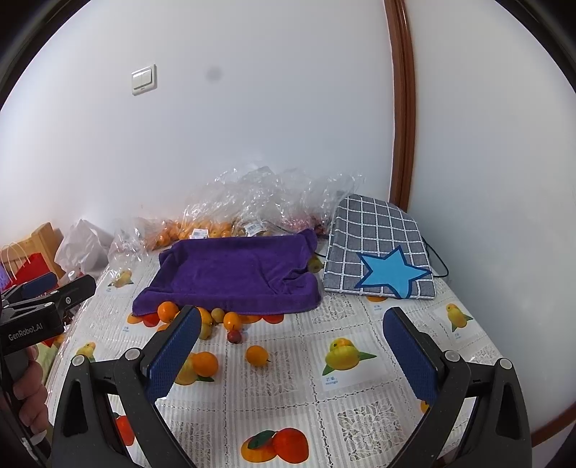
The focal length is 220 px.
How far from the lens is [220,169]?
0.623 meters

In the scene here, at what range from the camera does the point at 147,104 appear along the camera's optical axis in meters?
0.469

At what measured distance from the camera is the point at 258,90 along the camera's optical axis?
1.703 feet

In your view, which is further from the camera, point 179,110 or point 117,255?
point 179,110

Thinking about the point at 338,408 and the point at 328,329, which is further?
the point at 328,329

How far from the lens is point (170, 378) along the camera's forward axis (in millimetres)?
69

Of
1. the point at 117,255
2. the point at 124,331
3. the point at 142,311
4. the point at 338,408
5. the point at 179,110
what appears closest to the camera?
the point at 338,408

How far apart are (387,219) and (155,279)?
587 mm

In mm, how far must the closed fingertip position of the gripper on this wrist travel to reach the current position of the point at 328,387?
214

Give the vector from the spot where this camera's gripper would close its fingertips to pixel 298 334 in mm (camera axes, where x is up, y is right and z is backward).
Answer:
(-112, 9, -217)

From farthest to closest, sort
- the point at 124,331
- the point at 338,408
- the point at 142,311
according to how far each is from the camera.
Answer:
the point at 142,311 → the point at 124,331 → the point at 338,408

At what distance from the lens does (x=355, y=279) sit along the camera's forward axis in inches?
16.54

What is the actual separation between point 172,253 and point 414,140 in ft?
2.581

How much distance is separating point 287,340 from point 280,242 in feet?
0.859

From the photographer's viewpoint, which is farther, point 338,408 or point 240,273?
point 240,273

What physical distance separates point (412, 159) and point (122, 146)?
96.0 centimetres

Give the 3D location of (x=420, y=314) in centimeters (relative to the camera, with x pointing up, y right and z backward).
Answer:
(-13.2, 24.3, -35.5)

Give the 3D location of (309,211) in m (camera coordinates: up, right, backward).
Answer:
(0.084, 0.043, -0.560)

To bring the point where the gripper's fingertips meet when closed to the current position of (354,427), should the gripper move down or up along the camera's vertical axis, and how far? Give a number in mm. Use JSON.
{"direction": "down", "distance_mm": 197}

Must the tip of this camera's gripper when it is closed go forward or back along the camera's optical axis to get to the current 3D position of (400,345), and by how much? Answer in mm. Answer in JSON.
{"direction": "back", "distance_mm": 43}

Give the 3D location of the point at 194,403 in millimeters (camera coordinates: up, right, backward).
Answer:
(-224, -139, -231)

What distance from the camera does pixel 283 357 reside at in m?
0.310

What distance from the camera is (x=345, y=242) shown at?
508mm

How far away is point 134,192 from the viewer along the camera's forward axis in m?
0.604

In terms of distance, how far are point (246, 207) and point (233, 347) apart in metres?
0.404

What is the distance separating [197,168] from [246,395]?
61.4 cm

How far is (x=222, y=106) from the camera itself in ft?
1.732
